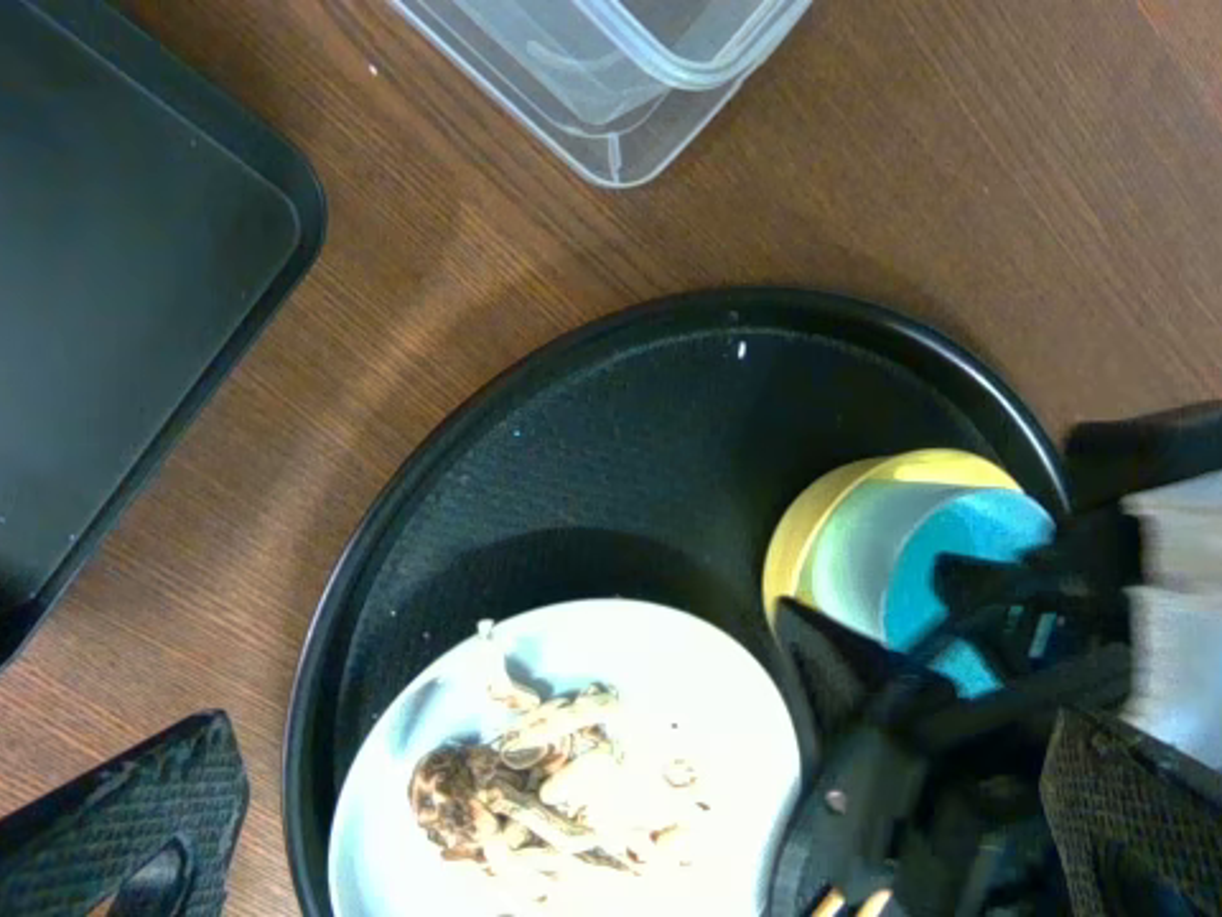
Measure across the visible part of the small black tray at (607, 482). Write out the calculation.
Physical span ~ 29.6 cm
Edges: (291, 712), (952, 347)
Apparent span = sqrt((952 - 291)**2 + (712 - 347)**2) = 755 px
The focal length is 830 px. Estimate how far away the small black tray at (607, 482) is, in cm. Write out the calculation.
Distance = focal length * physical span / apparent span = 830 * 29.6 / 755 = 32.5 cm
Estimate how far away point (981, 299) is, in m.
0.372
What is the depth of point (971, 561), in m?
0.263
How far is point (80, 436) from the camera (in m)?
0.265
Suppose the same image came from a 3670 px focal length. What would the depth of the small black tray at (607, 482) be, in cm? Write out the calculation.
Distance = focal length * physical span / apparent span = 3670 * 29.6 / 755 = 143.9 cm
